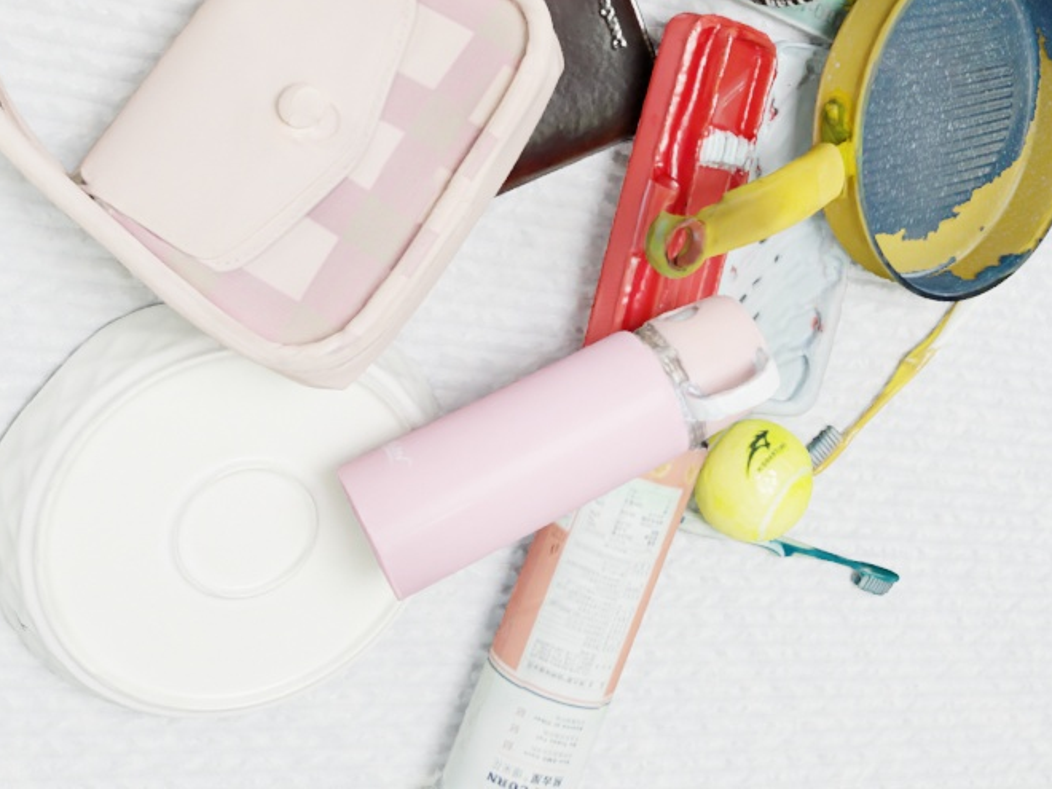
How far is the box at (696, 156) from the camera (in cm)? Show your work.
Edge pixels: (686, 13), (602, 339)
Physical span parallel to the image plane ≈ 17.6 cm
Apparent span = √((686 − 602)² + (339 − 13)²) = 337 px
Focal length ≈ 1460 px
Distance = focal length × physical span ÷ apparent span = 1460 × 17.6 ÷ 337 = 76.2 cm
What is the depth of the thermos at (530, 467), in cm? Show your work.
Edge pixels: (364, 535), (762, 336)
Physical span parallel to the image plane ≈ 20.1 cm
Apparent span = √((762 − 364)² + (535 − 336)²) = 445 px
Distance = focal length × physical span ÷ apparent span = 1460 × 20.1 ÷ 445 = 65.9 cm
